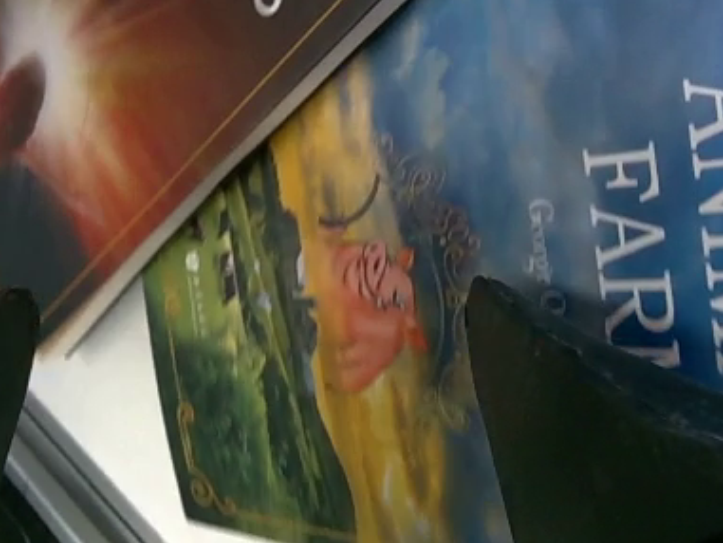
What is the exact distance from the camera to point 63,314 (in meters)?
0.229

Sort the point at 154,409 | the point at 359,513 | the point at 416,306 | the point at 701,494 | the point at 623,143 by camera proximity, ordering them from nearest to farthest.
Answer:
the point at 701,494 → the point at 623,143 → the point at 416,306 → the point at 359,513 → the point at 154,409

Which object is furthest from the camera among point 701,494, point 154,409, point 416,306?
point 154,409

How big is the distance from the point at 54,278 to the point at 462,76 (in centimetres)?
14.5

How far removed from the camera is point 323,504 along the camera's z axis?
0.203 metres

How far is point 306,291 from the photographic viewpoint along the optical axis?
18.9cm

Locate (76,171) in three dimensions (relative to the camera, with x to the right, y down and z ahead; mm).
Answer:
(-85, -29, 214)

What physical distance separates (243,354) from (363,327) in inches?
1.61

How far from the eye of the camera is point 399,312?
0.579 feet

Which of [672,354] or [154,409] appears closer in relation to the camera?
[672,354]

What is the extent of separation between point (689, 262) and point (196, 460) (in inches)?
5.84

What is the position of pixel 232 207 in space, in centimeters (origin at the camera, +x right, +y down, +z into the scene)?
(-3.4, -1.7, 19.7)

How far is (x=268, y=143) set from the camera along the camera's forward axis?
0.610 ft

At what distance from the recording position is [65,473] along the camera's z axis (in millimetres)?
280

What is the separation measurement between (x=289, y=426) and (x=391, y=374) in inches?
1.48

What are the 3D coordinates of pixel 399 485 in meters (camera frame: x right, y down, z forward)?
(0.009, 0.051, 0.189)

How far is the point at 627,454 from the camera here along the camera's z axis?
0.088m

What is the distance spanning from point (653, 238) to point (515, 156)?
1.18 inches

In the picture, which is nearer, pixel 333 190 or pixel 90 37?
pixel 333 190

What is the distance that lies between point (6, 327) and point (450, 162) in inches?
3.72

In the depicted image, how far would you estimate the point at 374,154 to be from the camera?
171 millimetres

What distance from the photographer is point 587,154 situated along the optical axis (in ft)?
0.482

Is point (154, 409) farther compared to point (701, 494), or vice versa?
point (154, 409)
